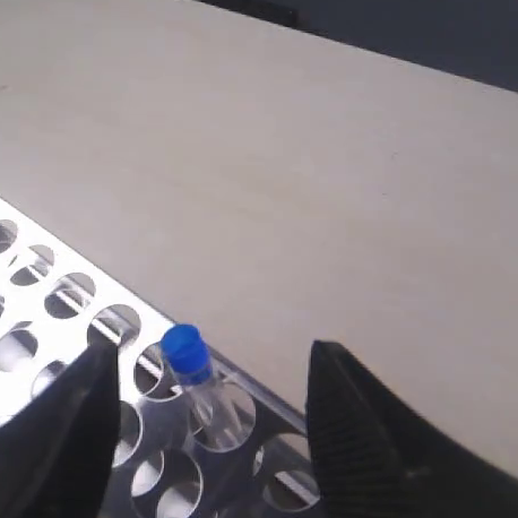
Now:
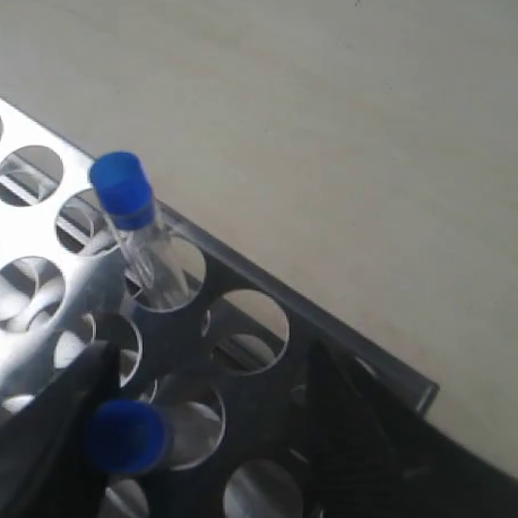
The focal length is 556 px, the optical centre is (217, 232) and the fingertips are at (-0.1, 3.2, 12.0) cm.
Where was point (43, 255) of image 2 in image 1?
[123, 398]
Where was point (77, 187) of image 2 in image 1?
[152, 339]
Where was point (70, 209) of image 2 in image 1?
[148, 351]
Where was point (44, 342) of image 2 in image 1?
[124, 474]
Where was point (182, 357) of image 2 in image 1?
[237, 493]
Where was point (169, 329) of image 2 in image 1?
[225, 467]
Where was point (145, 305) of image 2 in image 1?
[204, 445]
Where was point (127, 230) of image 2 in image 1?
[188, 385]
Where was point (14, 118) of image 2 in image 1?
[105, 282]
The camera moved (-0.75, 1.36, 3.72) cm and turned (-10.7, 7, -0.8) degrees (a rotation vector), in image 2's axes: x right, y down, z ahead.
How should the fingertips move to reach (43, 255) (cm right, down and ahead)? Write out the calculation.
Same point in image 1: (123, 398)
Lens distortion: small
Corrected for the turn = (123, 398) rotated by (10.7, -7, 0.8) degrees = (54, 291)
Disparity in y = 291 - 255 = 36 px
Pixels from centre = 291 - 232 = 59 px
Depth = (focal length * move down - pixels from centre * move ahead) / disparity = (556 * 1.36 - 59 * 3.72) / 36 = (756.16 - 219.48) / 36 = 536.68 / 36 = 14.9 cm
Right of the camera = (x - centre x) * depth / focal length = (43 - 217) * 14.9 / 556 = -4.7 cm
Down from the camera = (y - centre y) * depth / focal length = (255 - 232) * 14.9 / 556 = 0.6 cm
From the fingertips = (right, down, depth) - fingertips = (-4.7, 0.6, 14.9) - (-0.1, 3.2, 12.0) = (-4.6, -2.6, 2.9) cm
Between the fingers? no
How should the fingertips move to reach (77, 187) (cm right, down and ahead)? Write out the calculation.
Same point in image 1: (152, 339)
Lens distortion: small
Corrected for the turn = (152, 339) rotated by (10.7, -7, 0.8) degrees = (83, 234)
Disparity in y = 234 - 187 = 47 px
Pixels from centre = 234 - 232 = 2 px
Depth = (focal length * move down - pixels from centre * move ahead) / disparity = (556 * 1.36 - 2 * 3.72) / 47 = (756.16 - 7.44) / 47 = 748.72 / 47 = 15.9 cm
Right of the camera = (x - centre x) * depth / focal length = (77 - 217) * 15.9 / 556 = -4.0 cm
Down from the camera = (y - centre y) * depth / focal length = (187 - 232) * 15.9 / 556 = -1.3 cm
From the fingertips = (right, down, depth) - fingertips = (-4.0, -1.3, 15.9) - (-0.1, 3.2, 12.0) = (-3.9, -4.5, 3.9) cm
Between the fingers? no
